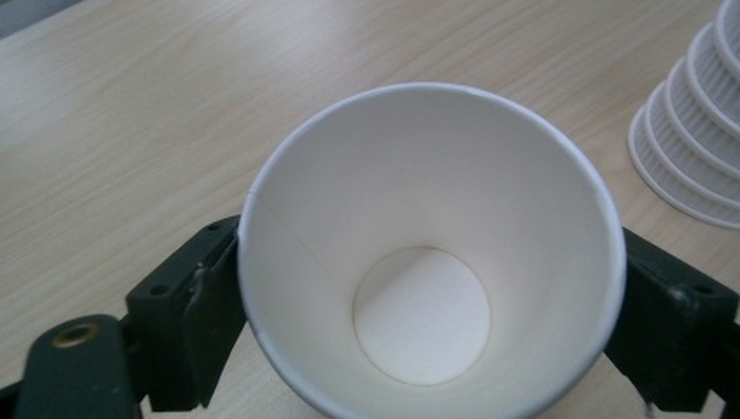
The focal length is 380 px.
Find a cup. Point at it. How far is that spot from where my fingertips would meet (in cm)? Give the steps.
Where the fingertips would meet: pixel (402, 234), depth ≈ 11.4 cm
Cup: pixel (433, 241), depth ≈ 14.1 cm
Forward = object depth − fingertip depth = 14.1 − 11.4 = 2.7 cm
Right of the fingertips ≈ 1.4 cm
Down from the fingertips ≈ 0.4 cm
Straight-line distance = √(forward² + right² + down²) = √(2.7² + 1.4² + 0.4²) = 3.1 cm
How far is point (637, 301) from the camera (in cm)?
6.7
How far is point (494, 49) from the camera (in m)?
0.225
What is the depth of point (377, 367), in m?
0.131
